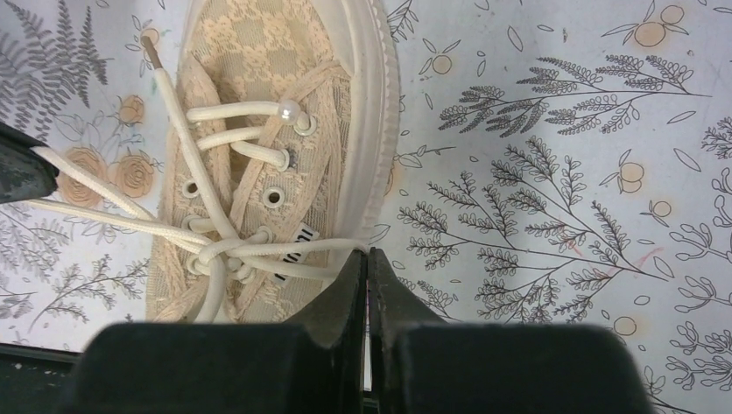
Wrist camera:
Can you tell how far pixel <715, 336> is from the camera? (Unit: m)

The camera is 0.160 meters from pixel <715, 336>.

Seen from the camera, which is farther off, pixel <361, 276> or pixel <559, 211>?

Pixel <559, 211> lies farther out.

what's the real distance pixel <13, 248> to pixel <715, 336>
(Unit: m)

Estimated: 0.404 meters.

